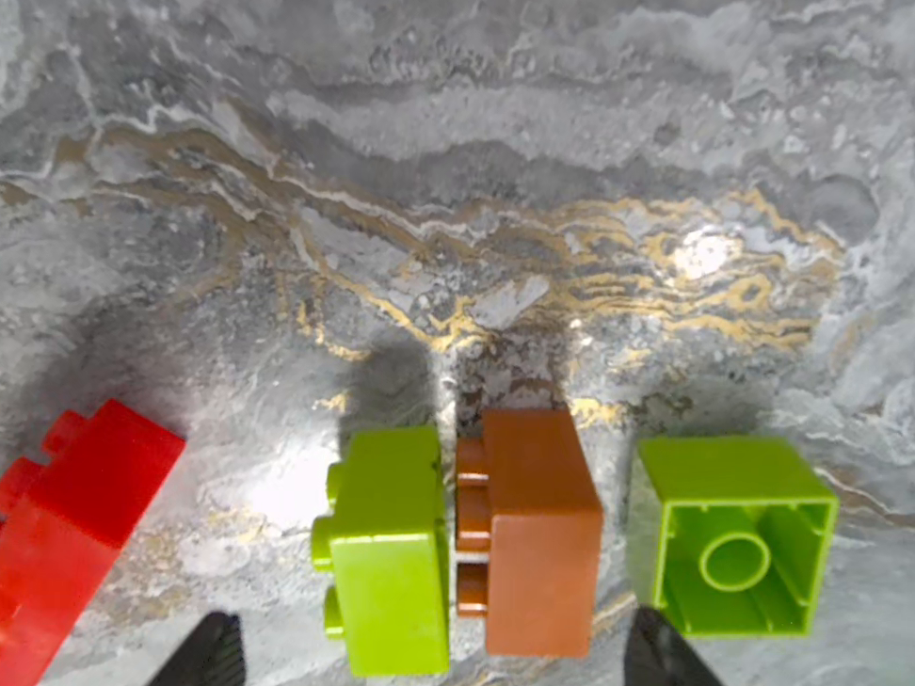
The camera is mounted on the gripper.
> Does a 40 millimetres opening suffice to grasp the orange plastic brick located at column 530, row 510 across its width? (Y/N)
Y
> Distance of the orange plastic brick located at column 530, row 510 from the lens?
It's 0.110 metres away.
